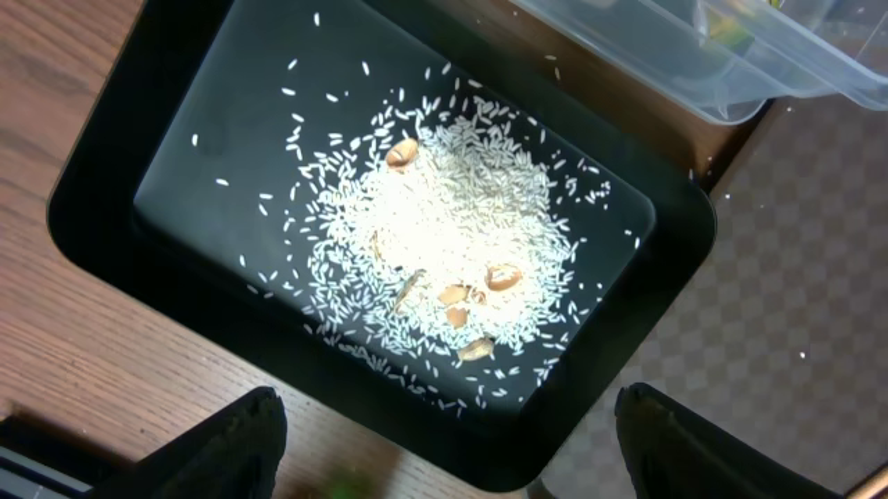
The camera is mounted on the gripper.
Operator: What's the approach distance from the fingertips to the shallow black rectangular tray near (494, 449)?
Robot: About 11.4 cm.
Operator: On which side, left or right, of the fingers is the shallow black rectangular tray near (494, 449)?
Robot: Going by the photo, right.
